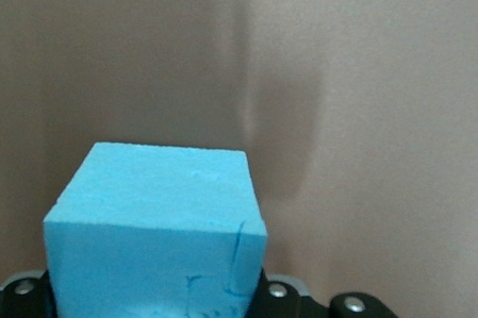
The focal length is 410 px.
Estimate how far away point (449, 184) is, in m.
0.160
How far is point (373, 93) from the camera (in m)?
0.153
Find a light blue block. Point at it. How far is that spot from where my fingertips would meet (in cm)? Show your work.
Where the fingertips would meet: pixel (162, 265), depth ≈ 16.4 cm
Light blue block: pixel (155, 230), depth ≈ 10.7 cm
Forward = object depth - fingertip depth = 10.7 - 16.4 = -5.7 cm
Right of the fingertips ≈ 0.2 cm
Down from the fingertips ≈ -3.1 cm
Distance = √(forward² + right² + down²) = √((-5.7)² + 0.2² + (-3.1)²) = 6.5 cm
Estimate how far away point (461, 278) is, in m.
0.171
